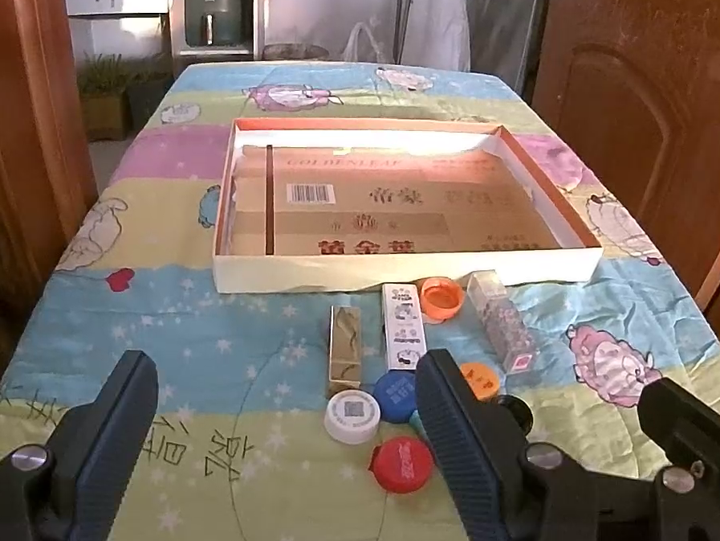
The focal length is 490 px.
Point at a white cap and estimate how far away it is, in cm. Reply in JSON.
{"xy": [354, 413], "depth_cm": 24.9}
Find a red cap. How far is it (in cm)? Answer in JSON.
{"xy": [403, 461], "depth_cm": 22.5}
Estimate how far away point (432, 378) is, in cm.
10.6
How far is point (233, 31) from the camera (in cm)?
183.0
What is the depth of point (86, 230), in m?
0.390
